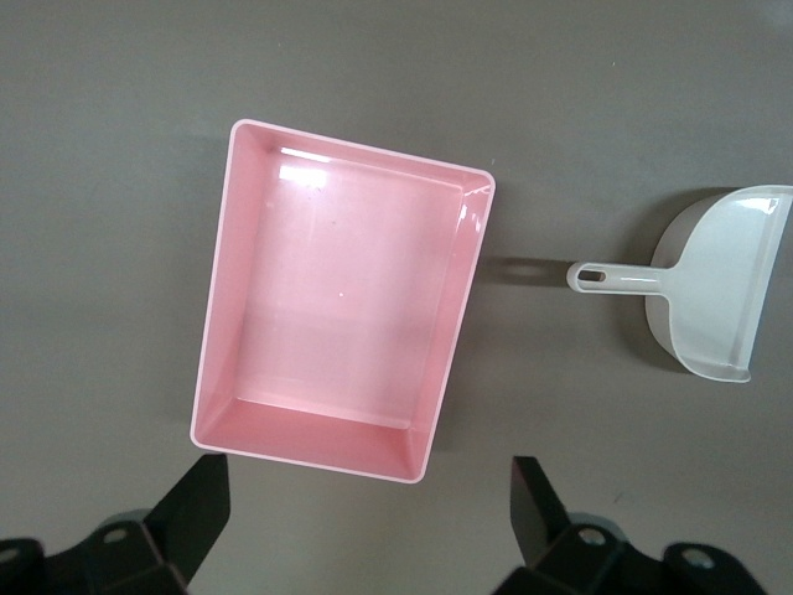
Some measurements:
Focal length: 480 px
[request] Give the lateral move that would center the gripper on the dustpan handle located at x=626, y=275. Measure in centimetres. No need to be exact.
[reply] Right by 24 cm.
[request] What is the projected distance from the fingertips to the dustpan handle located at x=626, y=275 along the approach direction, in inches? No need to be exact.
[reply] Around 13 in.
